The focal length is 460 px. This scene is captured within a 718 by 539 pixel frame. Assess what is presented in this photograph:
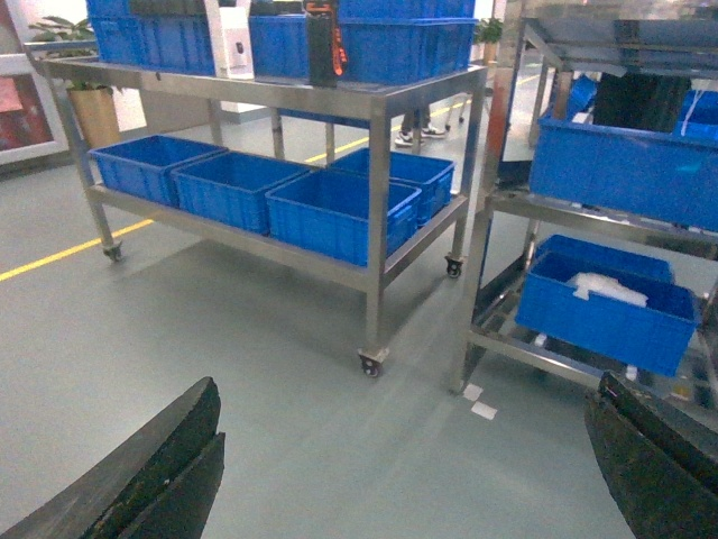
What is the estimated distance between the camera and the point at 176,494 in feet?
0.27

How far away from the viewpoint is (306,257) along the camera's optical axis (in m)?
1.46

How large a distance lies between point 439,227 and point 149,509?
1.67 m

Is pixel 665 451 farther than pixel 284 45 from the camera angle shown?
No

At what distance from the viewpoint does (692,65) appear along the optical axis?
117.2cm

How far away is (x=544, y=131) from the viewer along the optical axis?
1.07 meters

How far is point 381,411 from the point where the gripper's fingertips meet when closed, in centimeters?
137.7

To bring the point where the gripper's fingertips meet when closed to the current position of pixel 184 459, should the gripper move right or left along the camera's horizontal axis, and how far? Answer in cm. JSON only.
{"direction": "left", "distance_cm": 4.3}

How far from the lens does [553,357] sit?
1241 millimetres

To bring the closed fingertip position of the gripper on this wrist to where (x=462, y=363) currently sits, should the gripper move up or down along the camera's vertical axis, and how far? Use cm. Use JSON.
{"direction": "down", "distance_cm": 22.9}

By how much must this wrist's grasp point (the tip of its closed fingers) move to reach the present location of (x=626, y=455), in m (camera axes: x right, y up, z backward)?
(0.042, -0.012, 0.011)

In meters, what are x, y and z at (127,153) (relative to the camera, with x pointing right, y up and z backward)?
(-1.077, 0.571, -2.004)

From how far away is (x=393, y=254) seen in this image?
4.813 feet

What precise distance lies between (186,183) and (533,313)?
128.6cm

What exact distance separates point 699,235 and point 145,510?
3.748ft

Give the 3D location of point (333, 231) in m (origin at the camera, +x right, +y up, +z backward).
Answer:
(-0.113, 0.153, -1.405)

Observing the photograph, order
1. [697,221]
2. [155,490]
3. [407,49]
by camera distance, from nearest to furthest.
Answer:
1. [155,490]
2. [697,221]
3. [407,49]

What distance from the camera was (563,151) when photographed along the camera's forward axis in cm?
105.7

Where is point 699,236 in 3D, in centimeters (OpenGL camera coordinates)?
(68.3, 9.5, -94.0)

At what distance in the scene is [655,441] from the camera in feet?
0.27

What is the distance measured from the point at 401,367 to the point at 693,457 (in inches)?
60.87

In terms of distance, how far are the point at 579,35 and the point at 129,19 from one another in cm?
151.9

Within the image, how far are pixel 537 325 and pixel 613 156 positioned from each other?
0.52 m

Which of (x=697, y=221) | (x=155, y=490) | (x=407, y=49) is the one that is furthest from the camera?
(x=407, y=49)

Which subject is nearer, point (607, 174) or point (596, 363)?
point (607, 174)

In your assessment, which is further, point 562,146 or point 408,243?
point 408,243

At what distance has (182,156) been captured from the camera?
2.10 metres
